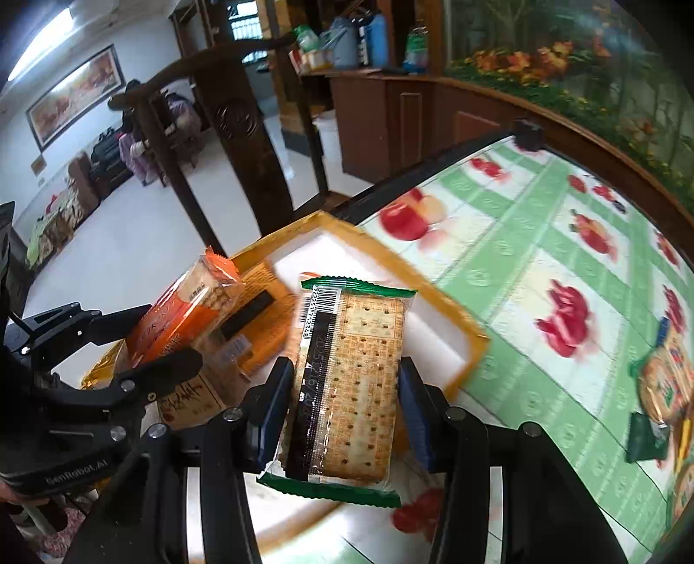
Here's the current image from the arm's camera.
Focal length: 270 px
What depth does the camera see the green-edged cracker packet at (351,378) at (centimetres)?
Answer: 11.2 centimetres
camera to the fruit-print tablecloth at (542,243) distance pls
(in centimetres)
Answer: 24.4 centimetres
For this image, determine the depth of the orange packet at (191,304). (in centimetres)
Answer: 12.7 centimetres
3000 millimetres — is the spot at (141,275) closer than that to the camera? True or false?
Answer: true
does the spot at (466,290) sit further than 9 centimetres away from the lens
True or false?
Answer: true
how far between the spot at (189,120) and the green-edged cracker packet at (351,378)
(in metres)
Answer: 3.094 metres
